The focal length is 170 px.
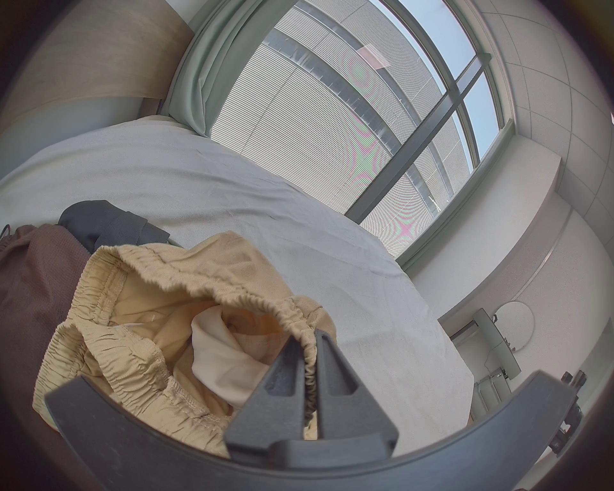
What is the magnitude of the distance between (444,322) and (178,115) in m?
3.40

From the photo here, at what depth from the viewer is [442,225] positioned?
1.61 m

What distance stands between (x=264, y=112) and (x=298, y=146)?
0.31m

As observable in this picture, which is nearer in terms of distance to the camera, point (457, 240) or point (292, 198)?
point (292, 198)

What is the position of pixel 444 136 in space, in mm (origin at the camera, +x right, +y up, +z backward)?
(1289, 1026, -1087)

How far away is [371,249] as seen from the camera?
1.01 meters

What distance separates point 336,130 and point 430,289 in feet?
6.32

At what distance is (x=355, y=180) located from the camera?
1318 mm

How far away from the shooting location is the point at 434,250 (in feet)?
5.62

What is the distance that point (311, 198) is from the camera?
104.4 cm

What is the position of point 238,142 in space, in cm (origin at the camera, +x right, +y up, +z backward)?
(-41.9, 63.5, -86.9)

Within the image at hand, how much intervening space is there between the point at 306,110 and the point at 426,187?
1.35 meters

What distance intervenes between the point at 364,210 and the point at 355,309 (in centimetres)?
116.2

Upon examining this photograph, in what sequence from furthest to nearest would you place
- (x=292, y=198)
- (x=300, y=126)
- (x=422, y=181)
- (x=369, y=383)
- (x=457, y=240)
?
(x=457, y=240)
(x=422, y=181)
(x=300, y=126)
(x=292, y=198)
(x=369, y=383)

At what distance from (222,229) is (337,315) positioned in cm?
30.1

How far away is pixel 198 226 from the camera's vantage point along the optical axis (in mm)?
271

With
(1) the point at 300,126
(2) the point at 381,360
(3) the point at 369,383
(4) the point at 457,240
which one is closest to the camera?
(3) the point at 369,383

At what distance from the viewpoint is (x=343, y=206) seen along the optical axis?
146.3cm

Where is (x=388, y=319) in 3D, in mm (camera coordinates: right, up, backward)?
(255, -230, -460)

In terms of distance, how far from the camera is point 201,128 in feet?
2.17

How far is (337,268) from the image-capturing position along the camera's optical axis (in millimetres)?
512

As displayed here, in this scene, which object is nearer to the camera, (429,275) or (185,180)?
(185,180)

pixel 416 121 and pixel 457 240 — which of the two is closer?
pixel 416 121
